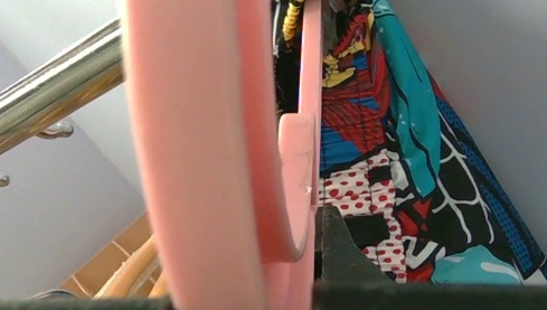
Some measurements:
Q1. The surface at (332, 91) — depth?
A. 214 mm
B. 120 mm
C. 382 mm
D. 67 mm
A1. A

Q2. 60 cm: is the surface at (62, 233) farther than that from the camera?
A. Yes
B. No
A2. A

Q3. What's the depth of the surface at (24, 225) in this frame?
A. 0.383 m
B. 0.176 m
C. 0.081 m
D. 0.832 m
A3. D

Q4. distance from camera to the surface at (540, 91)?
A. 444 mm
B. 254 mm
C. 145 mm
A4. B

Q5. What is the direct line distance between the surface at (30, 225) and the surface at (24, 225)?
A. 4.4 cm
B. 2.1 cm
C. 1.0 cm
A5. C

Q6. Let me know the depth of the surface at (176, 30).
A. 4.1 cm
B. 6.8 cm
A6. A

